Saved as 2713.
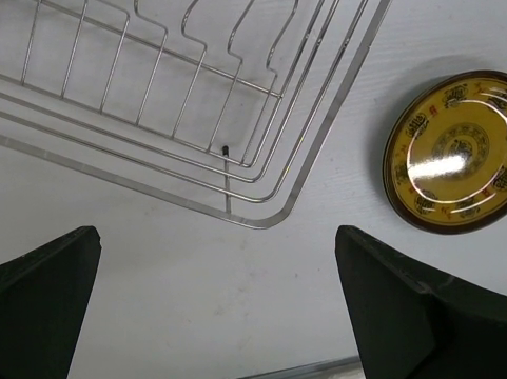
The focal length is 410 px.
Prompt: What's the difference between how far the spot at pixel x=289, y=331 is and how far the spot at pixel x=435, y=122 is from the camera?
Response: 2.6 inches

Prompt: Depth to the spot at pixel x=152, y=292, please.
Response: 15.9 inches

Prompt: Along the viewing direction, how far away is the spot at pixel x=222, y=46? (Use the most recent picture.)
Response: 13.1 inches

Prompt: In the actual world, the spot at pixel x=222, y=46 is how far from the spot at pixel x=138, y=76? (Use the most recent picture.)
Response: 2.8 inches

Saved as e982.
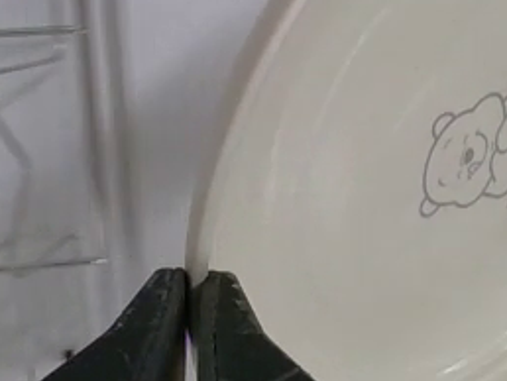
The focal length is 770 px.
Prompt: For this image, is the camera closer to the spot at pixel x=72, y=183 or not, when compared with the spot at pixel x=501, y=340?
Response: Nope

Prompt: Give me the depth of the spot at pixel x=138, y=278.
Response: 15.5 inches

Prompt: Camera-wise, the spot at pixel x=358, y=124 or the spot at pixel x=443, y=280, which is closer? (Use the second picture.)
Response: The spot at pixel x=358, y=124

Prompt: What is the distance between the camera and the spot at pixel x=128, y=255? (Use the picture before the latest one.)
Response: 15.2 inches

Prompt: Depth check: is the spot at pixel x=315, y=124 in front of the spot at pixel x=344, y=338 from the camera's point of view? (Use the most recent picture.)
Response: Yep

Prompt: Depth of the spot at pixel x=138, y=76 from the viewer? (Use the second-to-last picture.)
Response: 12.9 inches

